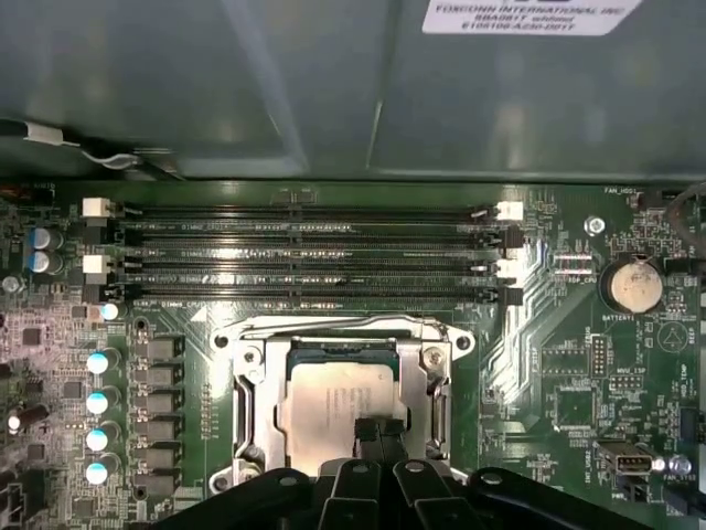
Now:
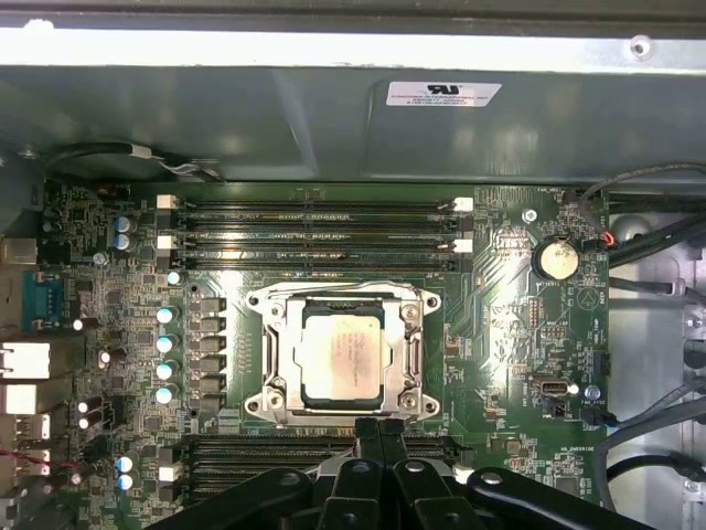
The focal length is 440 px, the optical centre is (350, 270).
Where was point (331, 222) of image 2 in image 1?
[326, 235]
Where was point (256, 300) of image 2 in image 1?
[224, 341]
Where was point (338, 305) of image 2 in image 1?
[335, 347]
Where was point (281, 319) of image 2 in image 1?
[259, 367]
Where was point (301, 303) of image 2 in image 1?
[285, 345]
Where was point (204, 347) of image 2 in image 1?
[153, 405]
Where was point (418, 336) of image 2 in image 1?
[445, 390]
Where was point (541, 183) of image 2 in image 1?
[609, 182]
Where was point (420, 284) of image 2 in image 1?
[448, 318]
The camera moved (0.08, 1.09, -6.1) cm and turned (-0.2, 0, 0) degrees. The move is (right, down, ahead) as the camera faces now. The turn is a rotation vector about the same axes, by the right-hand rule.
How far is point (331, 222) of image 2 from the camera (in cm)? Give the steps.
Same point in image 1: (326, 235)
Lens distortion: small
Corrected for the turn = (326, 235) rotated by (0.2, 0, 0) degrees = (326, 233)
Disparity in y = 233 - 222 = 11 px
Pixels from centre = 233 - 270 = -37 px
Depth = (focal length · move down - pixels from centre · move ahead) / disparity = (440 · 1.09 - (-37) · (-6.1)) / 11 = (479.6 - 225.7) / 11 = 253.9 / 11 = 23.1 cm
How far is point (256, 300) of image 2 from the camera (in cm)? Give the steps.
Same point in image 1: (224, 341)
Lens distortion: small
Corrected for the turn = (224, 341) rotated by (0.2, 0, 0) degrees = (224, 339)
Disparity in y = 339 - 300 = 39 px
Pixels from centre = 339 - 270 = 69 px
Depth = (focal length · move down - pixels from centre · move ahead) / disparity = (440 · 1.09 - 69 · (-6.1)) / 39 = (479.6 - (-420.9)) / 39 = 900.5 / 39 = 23.1 cm
